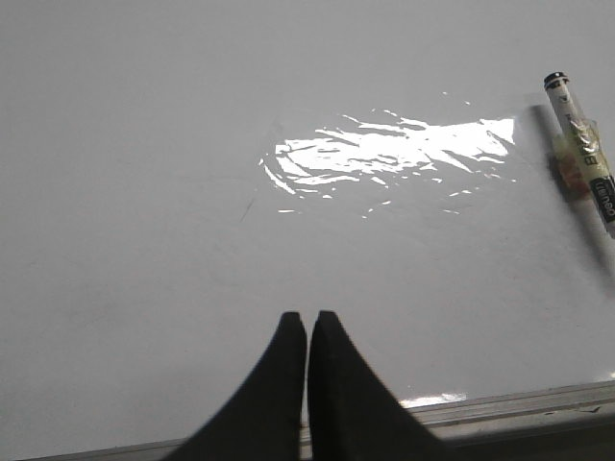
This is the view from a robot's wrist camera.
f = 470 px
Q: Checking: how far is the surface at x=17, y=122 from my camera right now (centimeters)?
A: 30cm
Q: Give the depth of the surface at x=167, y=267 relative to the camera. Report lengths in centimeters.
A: 28cm
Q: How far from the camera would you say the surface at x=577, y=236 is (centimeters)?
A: 30cm
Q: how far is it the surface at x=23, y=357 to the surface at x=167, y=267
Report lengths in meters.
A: 0.09m
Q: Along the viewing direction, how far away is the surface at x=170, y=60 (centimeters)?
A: 33cm
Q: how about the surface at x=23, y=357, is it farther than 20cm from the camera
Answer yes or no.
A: Yes
